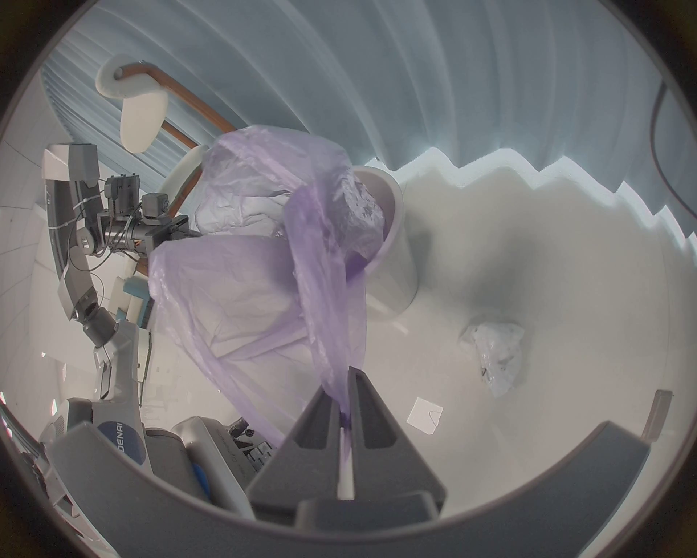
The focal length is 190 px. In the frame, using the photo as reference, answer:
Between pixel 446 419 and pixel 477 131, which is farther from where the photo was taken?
pixel 477 131

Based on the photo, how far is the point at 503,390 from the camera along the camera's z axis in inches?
8.70

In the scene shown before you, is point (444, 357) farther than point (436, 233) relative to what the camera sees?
No

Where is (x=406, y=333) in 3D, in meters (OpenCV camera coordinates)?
(0.122, 0.110, 0.378)

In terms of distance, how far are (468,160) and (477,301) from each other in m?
0.360

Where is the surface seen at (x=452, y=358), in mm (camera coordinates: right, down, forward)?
(196, 147, 316)

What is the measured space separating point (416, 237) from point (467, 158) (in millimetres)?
254

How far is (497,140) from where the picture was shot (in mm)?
347

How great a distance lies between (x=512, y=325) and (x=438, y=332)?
138mm

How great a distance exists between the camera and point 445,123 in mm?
333

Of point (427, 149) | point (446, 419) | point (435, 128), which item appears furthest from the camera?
point (427, 149)

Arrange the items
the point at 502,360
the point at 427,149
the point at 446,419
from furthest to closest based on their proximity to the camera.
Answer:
the point at 427,149, the point at 446,419, the point at 502,360

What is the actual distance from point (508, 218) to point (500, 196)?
72mm

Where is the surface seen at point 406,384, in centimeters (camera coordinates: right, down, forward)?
(11.4, 20.5, 33.8)

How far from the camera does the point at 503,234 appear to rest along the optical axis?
343 mm

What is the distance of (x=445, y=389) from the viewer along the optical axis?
299 millimetres

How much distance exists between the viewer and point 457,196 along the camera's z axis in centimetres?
43.2

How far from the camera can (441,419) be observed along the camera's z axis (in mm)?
280

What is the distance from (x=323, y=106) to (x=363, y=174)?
1.263 ft

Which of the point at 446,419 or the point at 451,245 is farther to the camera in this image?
the point at 451,245

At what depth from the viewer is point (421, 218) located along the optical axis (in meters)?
0.463

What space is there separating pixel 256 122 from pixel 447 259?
0.739m

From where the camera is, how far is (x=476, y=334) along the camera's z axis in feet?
0.860
